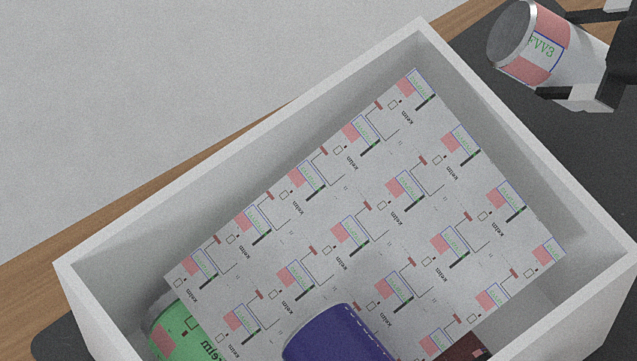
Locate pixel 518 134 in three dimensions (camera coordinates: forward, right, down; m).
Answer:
(1.297, 0.175, -0.040)

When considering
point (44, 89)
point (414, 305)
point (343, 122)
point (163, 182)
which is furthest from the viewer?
point (44, 89)

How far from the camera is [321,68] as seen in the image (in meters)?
2.543

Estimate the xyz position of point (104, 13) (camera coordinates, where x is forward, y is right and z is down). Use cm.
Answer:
(259.4, -37.4, -29.2)

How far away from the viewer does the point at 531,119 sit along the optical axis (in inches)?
61.20

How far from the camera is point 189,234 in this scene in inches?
53.45

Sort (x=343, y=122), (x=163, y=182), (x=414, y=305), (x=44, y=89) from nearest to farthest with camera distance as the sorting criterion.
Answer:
(x=414, y=305), (x=343, y=122), (x=163, y=182), (x=44, y=89)

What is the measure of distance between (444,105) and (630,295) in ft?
1.028

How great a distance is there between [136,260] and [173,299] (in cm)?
6.9

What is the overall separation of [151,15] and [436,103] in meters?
1.364

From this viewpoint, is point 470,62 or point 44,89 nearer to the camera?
point 470,62

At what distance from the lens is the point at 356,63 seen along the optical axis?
1.330 meters

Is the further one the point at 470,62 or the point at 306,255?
the point at 470,62

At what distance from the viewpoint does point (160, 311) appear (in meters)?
1.374

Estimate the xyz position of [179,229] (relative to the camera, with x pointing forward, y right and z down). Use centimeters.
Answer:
(133.6, -12.5, 4.4)

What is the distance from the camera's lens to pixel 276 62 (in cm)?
254.8

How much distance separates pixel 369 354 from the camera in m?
1.237

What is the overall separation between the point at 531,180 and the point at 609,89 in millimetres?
109

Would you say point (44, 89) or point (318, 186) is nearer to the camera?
point (318, 186)

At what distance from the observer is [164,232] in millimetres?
1320

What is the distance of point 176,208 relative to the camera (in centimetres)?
129.8

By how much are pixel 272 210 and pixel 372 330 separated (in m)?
0.140

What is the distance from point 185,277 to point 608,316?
1.263 ft
